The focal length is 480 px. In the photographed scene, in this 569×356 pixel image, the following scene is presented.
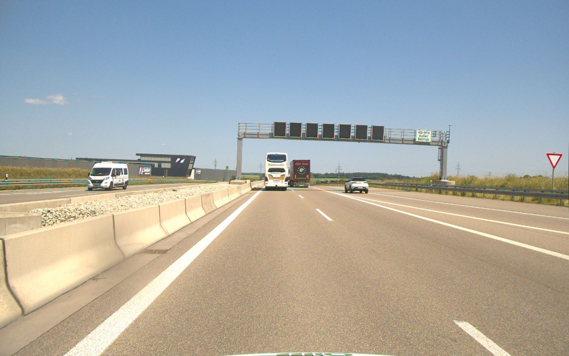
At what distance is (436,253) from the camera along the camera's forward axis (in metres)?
9.62

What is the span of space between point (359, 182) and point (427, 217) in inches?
1102

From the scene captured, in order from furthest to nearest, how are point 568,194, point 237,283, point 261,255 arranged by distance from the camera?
1. point 568,194
2. point 261,255
3. point 237,283

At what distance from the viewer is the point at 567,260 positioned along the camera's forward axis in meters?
8.77

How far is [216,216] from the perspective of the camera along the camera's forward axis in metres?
17.9

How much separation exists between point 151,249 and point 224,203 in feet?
52.3

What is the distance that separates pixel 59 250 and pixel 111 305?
1.43m

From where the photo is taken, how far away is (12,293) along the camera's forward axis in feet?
17.0

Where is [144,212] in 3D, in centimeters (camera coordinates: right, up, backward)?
(-322, -79, -1063)

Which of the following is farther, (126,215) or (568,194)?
(568,194)

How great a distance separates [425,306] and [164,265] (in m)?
4.38

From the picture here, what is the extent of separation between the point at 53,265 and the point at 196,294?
1.92 meters

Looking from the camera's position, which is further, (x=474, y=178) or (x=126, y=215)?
(x=474, y=178)

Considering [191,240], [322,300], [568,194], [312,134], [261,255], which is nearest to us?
[322,300]

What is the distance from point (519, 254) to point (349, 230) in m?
5.22

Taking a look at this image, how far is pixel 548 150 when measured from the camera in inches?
1264

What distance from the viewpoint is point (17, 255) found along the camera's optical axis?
5421 mm

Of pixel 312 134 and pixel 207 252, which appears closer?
pixel 207 252

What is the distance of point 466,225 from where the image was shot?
1527cm

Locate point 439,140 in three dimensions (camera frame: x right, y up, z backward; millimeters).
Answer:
(17144, 3761, -54761)

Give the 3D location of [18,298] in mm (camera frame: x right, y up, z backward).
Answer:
(-2942, -1275, -5207)

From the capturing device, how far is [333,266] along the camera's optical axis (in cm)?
816

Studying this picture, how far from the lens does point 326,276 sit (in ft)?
24.3
